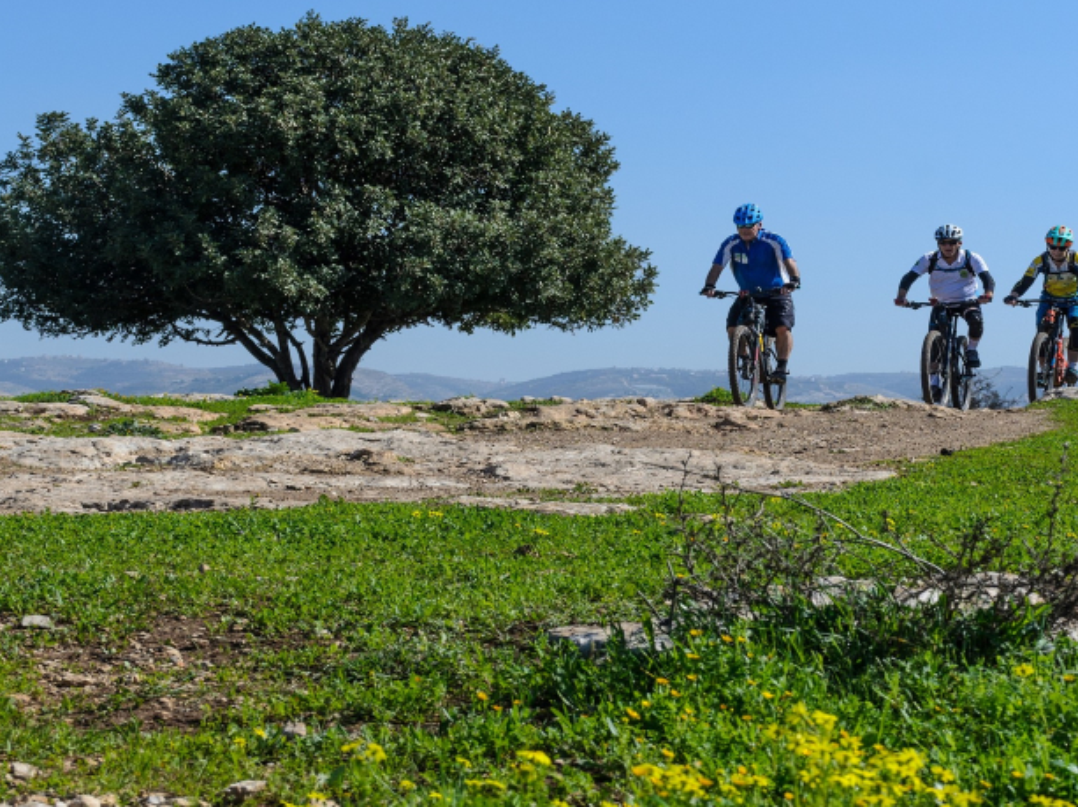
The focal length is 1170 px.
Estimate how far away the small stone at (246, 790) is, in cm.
465.6
